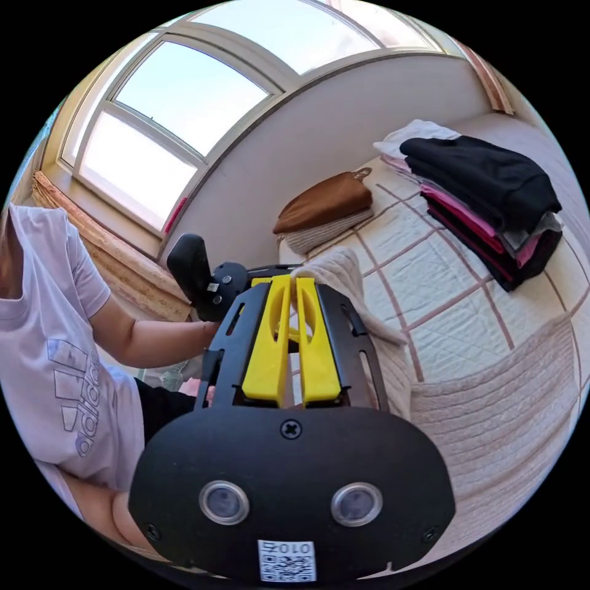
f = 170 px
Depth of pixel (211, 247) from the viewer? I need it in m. ~1.152 meters
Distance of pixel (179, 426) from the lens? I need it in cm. ~4.1 centimeters
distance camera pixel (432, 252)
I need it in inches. ~11.6 inches
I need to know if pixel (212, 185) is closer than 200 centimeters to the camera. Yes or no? Yes
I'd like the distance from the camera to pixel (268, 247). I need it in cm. ~114.4 centimeters
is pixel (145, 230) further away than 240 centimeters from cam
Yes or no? No
